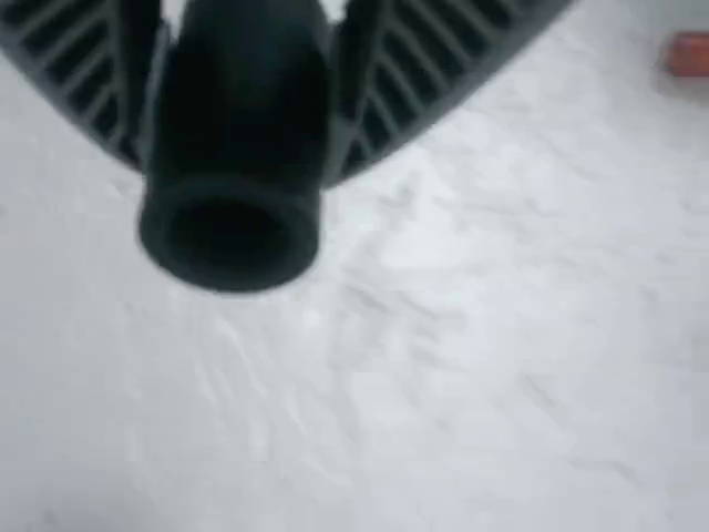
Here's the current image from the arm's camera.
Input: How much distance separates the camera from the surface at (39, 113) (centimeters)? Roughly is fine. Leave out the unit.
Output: 20
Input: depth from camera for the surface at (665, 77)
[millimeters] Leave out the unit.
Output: 164
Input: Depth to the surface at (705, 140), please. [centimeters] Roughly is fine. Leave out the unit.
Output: 17
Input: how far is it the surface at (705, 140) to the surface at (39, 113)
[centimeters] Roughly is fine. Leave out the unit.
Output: 24
